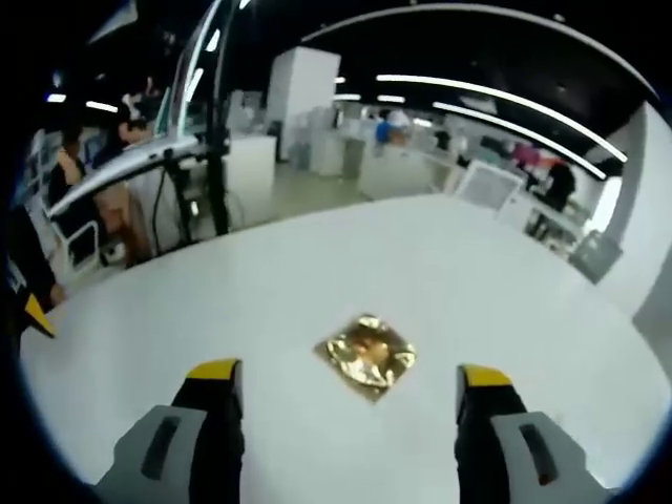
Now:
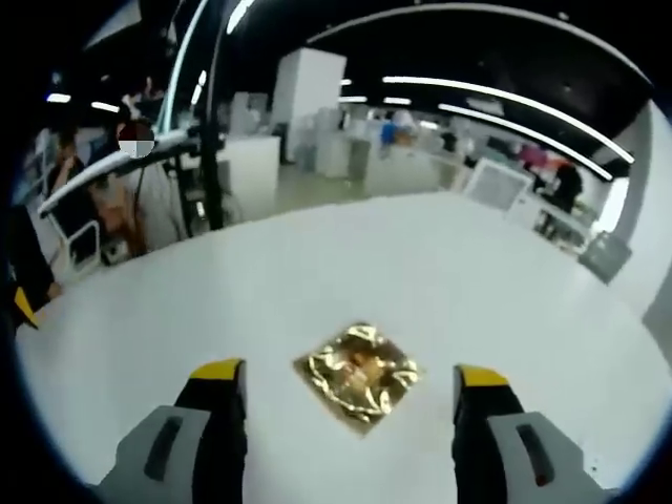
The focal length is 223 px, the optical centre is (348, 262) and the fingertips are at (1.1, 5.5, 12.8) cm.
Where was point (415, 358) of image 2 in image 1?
[413, 342]
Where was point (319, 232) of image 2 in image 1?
[324, 235]
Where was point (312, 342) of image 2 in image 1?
[329, 331]
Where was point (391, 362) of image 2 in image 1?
[393, 346]
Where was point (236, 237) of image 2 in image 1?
[246, 241]
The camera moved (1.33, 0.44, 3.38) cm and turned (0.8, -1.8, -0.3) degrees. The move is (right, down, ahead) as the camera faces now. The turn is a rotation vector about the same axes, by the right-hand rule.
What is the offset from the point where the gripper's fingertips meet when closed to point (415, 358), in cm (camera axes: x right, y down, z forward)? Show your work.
In image 1: (413, 342)
Lens distortion: too large to triangulate
Depth ≈ 14.3 cm
Right of the camera ≈ 4.7 cm
Down from the camera ≈ 6.9 cm
From the fingertips = (right, down, depth) - fingertips = (4.7, 6.9, 14.3) - (1.1, 5.5, 12.8) = (3.6, 1.4, 1.5) cm
Would closing now pinch that exact spot? no
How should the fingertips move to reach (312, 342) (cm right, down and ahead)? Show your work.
In image 1: (329, 331)
Lens distortion: small
Without the rotation = (329, 331) rotated by (-0.8, 1.8, 0.3) degrees = (336, 334)
Parallax in x = 336 - 312 = 24 px
Pixels from centre = 336 - 348 = -12 px
Depth = (focal length × move right - pixels from centre × move ahead) / parallax = (223 × 1.33 - (-12) × 3.38) / 24 = (296.59 - (-40.56)) / 24 = 337.15 / 24 = 14.0 cm
Right of the camera ≈ -2.4 cm
Down from the camera ≈ 5.4 cm
From the fingertips = (right, down, depth) - fingertips = (-2.4, 5.4, 14.0) - (1.1, 5.5, 12.8) = (-3.5, -0.1, 1.2) cm
Would closing now pinch that exact spot? maybe
